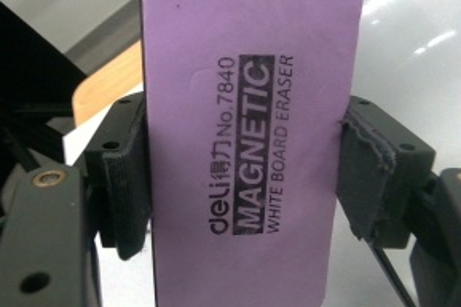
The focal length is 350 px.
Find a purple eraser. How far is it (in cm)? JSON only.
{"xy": [249, 19], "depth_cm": 8.8}
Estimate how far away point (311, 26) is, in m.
0.090
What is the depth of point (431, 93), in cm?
22.1
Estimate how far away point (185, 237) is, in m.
0.102
